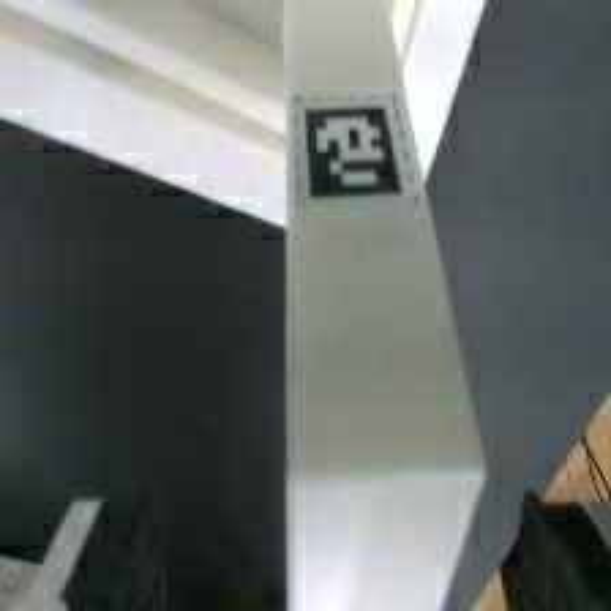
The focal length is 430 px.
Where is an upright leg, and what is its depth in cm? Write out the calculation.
Pixel: (369, 355)
Edge pixels: (288, 305), (449, 305)
Size in pixels = 449 - 288 = 161 px
True size ≈ 3.0 cm
Distance = focal length * true size / size in pixels = 430 * 3.0 / 161 = 8.0 cm
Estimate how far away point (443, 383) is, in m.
0.072
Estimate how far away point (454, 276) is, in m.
0.237
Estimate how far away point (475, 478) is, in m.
0.066
